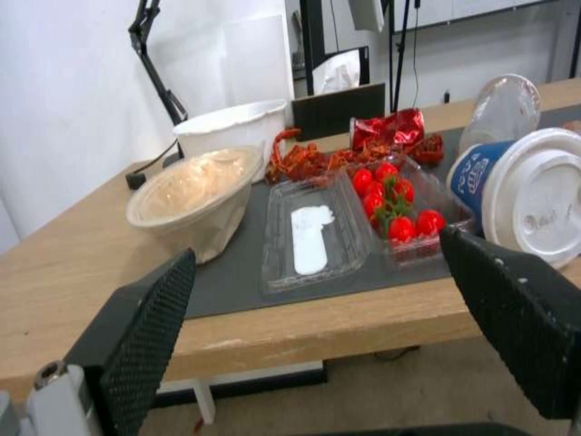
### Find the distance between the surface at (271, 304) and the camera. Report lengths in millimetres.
Approximately 262 millimetres.

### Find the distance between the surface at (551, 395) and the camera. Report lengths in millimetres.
Approximately 67 millimetres.

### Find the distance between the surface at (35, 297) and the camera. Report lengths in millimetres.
Approximately 344 millimetres.

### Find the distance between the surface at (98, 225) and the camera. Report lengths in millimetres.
Approximately 496 millimetres.

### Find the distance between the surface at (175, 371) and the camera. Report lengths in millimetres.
Approximately 240 millimetres.

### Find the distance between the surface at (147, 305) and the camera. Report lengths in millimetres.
Approximately 84 millimetres.

